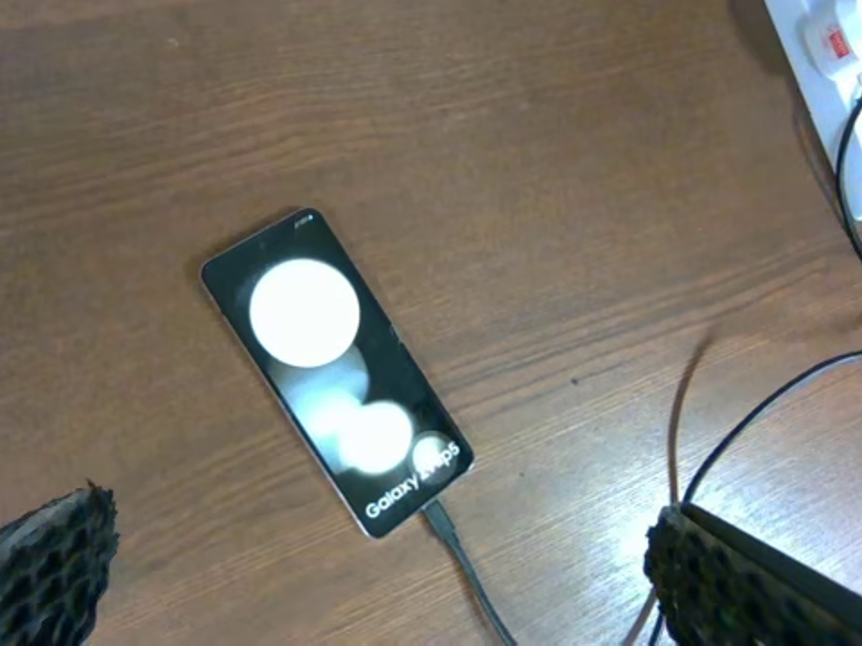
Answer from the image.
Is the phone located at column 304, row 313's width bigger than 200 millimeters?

no

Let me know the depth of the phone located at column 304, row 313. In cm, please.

30.4

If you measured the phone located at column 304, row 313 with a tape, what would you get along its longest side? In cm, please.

16.7

